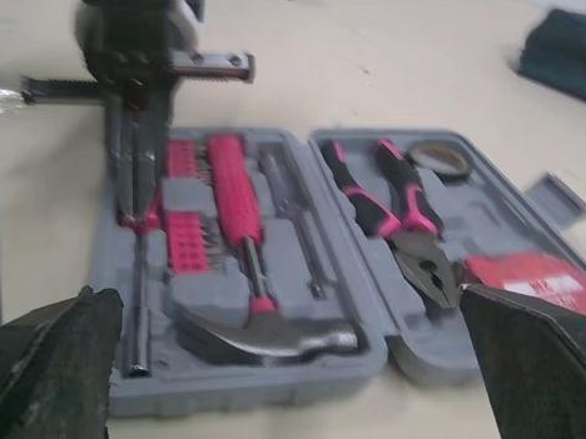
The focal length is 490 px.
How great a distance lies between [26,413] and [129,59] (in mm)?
207

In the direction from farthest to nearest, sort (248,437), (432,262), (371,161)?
(371,161) > (432,262) > (248,437)

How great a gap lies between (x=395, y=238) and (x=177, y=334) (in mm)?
125

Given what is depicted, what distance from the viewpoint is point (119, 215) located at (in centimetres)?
24.5

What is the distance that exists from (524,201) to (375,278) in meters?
0.126

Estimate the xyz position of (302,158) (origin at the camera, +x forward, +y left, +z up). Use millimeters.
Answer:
(311, -5, 38)

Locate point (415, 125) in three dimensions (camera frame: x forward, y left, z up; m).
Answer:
(0.415, -0.099, 0.076)

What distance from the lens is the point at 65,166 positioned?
0.304 m

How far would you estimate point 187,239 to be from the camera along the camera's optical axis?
240mm

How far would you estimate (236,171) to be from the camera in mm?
287

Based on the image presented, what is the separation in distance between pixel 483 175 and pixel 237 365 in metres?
0.223

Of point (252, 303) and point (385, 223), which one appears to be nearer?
point (252, 303)

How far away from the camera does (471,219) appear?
30.0 cm

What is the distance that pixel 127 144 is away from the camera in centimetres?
24.3

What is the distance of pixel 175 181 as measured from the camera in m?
0.274

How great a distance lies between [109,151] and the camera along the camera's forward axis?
246 mm

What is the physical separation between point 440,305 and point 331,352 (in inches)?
2.37

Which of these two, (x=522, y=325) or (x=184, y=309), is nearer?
(x=522, y=325)

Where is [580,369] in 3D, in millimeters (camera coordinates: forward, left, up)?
(66, -38, -20)

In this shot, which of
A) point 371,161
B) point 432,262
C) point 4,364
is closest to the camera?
point 4,364

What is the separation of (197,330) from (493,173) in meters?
0.231

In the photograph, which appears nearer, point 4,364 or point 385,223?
point 4,364

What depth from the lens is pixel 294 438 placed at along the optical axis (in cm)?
18.4
